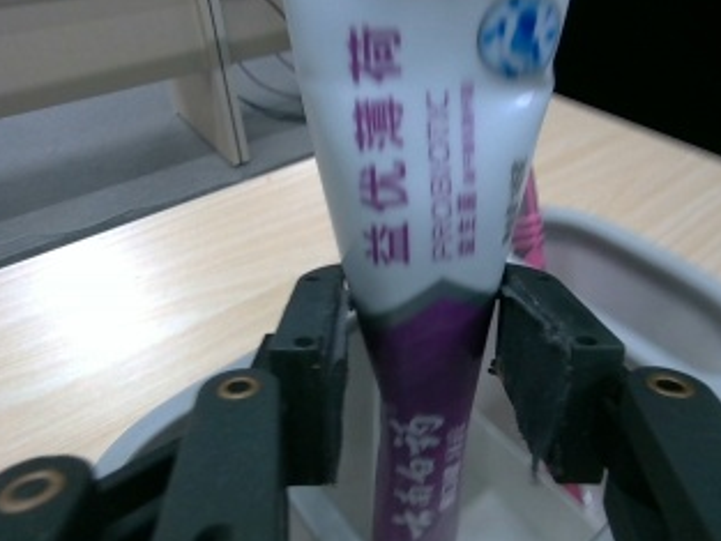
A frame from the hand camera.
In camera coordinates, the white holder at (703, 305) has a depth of 12.7 cm.
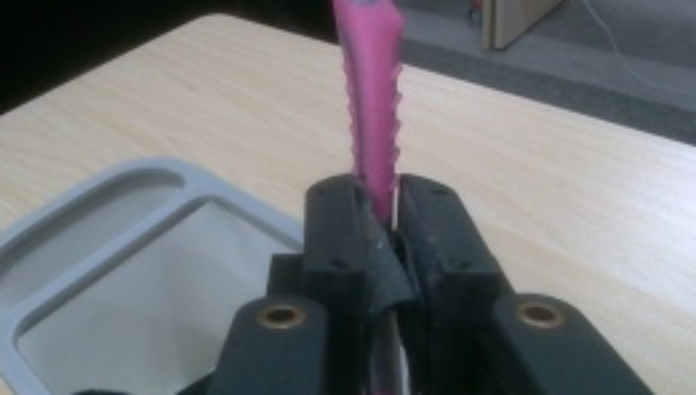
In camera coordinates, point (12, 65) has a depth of 59.3 cm.
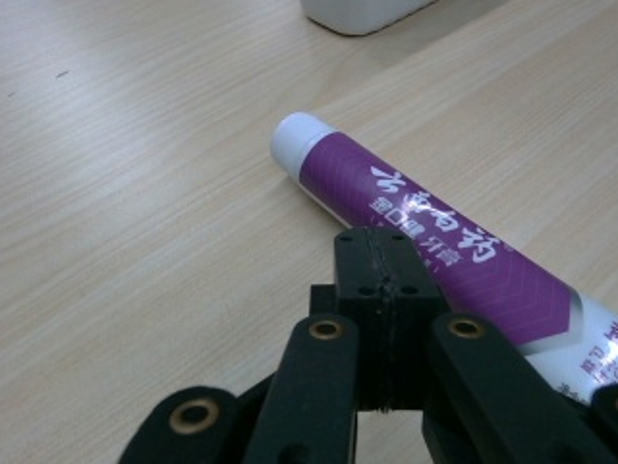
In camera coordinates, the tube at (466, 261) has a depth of 13.6 cm.
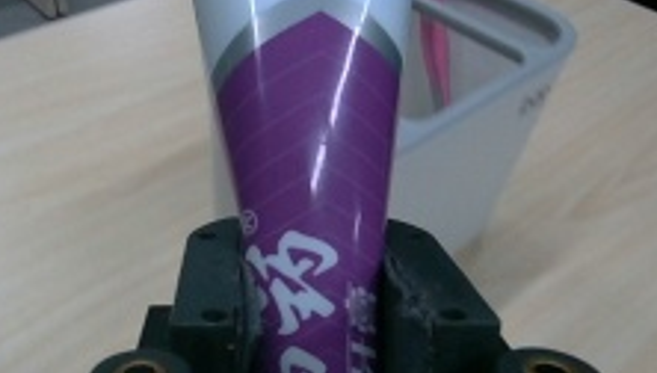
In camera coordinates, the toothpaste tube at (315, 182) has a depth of 8.6 cm.
